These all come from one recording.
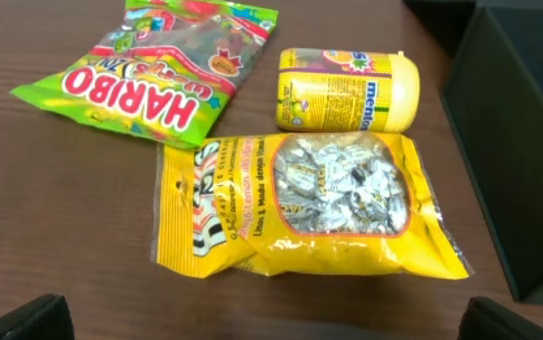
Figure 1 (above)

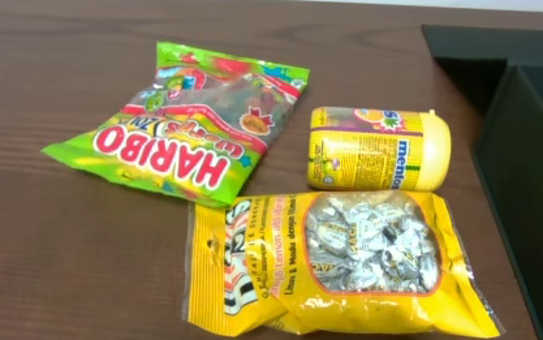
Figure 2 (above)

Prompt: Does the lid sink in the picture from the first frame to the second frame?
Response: Yes

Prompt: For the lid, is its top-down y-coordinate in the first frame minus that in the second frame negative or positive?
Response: Negative

